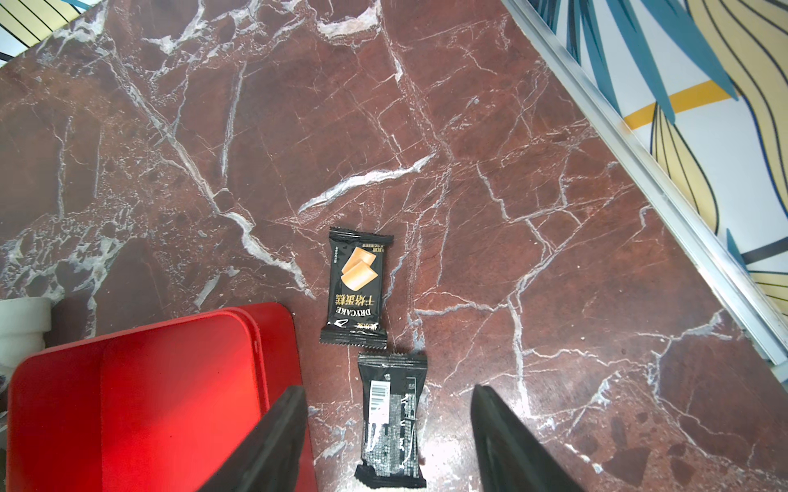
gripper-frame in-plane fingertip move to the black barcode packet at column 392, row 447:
right: 3 mm and down: 129 mm
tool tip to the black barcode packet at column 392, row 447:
141 mm
